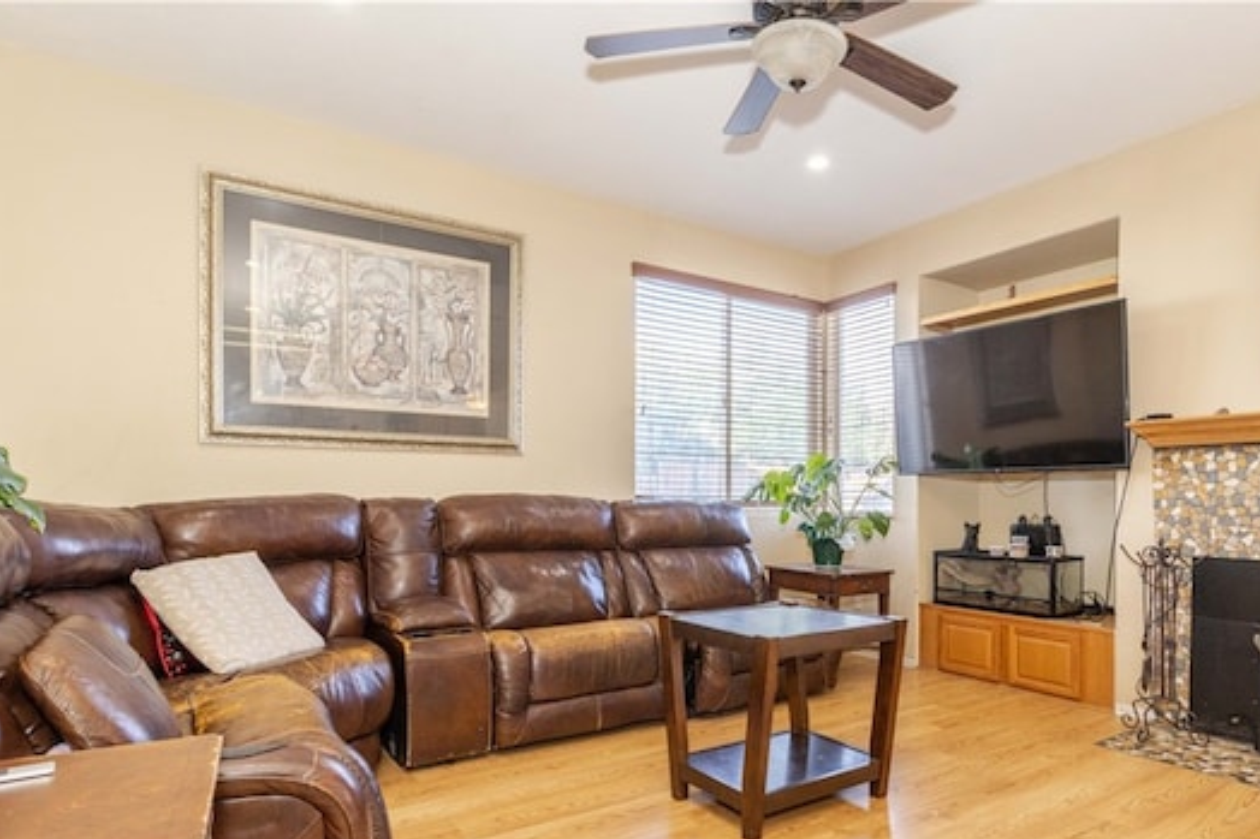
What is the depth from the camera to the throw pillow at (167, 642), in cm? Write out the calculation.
Edges: (141, 599), (202, 671)
Actual size across the line of sight ≈ 33.6 cm
Size in the image = √((202 - 141)² + (671 - 599)²) = 94 px
Focal length ≈ 770 px
Distance from the camera = focal length · actual size / size in the image = 770 · 33.6 / 94 = 275.2 cm
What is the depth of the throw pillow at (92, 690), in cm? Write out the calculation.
Edges: (56, 622), (141, 742)
Actual size across the line of sight ≈ 27.7 cm
Size in the image = √((141 - 56)² + (742 - 622)²) = 147 px
Distance from the camera = focal length · actual size / size in the image = 770 · 27.7 / 147 = 145.1 cm
